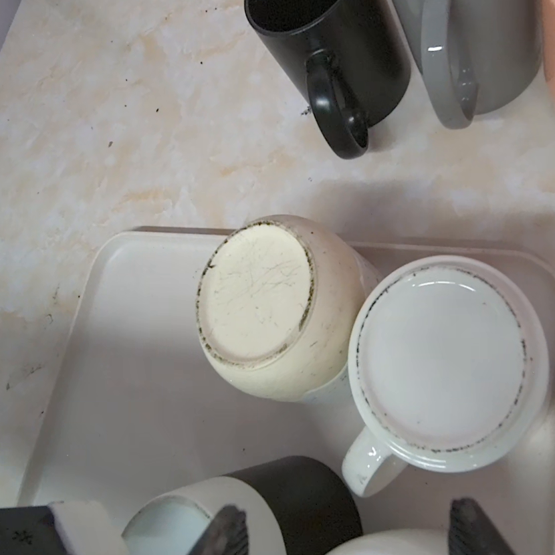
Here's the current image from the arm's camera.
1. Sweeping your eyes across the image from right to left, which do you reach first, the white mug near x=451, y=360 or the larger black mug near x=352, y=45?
The white mug
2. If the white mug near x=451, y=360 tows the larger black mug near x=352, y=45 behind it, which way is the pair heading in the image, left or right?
Right
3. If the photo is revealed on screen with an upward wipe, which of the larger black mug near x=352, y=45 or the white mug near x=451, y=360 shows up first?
The white mug
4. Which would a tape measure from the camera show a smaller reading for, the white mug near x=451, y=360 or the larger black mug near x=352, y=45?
The white mug
